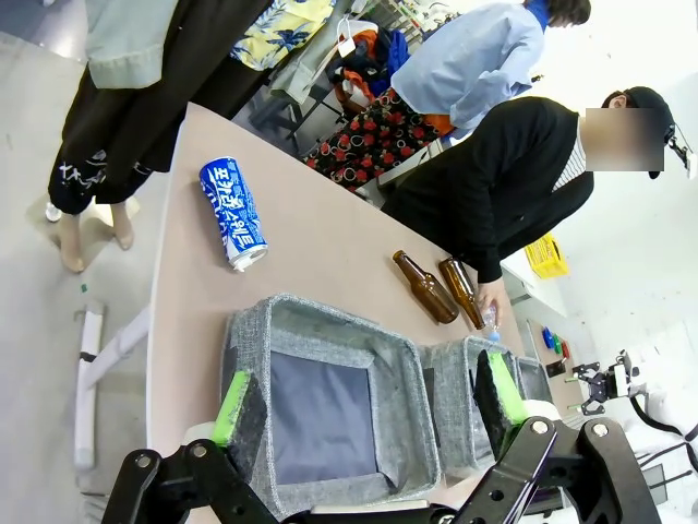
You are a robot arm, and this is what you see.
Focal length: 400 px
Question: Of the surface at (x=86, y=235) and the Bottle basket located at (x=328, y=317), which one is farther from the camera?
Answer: the surface at (x=86, y=235)

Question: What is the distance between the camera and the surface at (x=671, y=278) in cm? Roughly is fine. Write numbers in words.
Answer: two hundred one centimetres

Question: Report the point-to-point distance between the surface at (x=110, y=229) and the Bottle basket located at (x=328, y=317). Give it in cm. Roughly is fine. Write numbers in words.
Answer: one hundred nine centimetres

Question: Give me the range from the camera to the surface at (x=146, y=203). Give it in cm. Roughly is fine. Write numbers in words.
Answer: one hundred thirty-four centimetres

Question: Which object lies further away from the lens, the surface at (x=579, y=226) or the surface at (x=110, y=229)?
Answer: the surface at (x=579, y=226)

